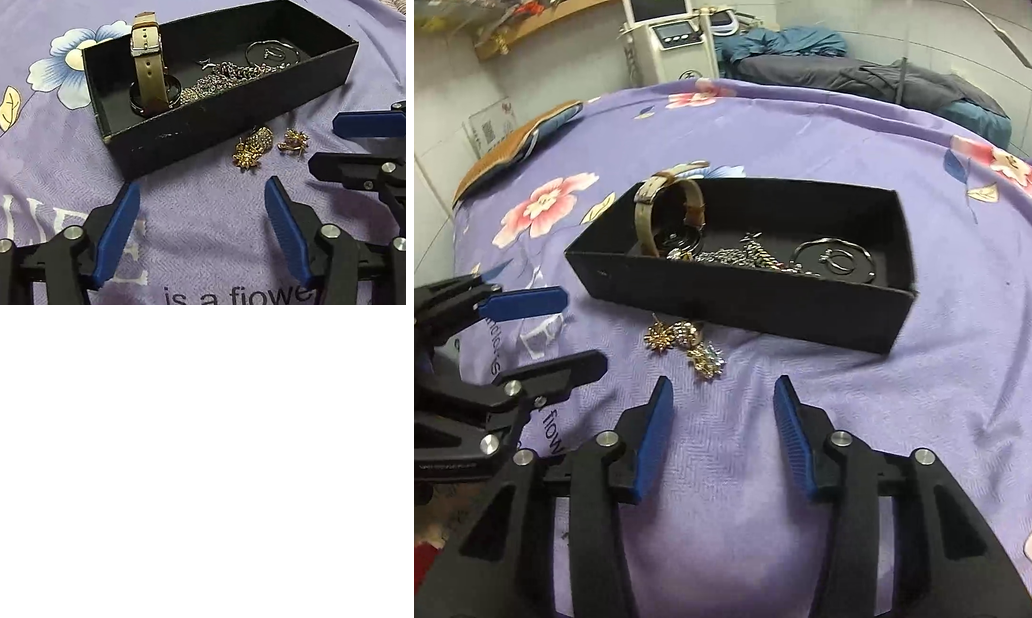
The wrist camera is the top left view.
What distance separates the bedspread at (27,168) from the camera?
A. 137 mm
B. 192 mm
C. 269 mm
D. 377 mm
A.
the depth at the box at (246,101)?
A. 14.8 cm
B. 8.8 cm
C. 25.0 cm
A.
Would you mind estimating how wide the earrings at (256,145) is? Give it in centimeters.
1.8 cm
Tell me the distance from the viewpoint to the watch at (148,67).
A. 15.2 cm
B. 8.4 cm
A.
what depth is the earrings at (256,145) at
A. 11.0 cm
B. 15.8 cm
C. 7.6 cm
B.
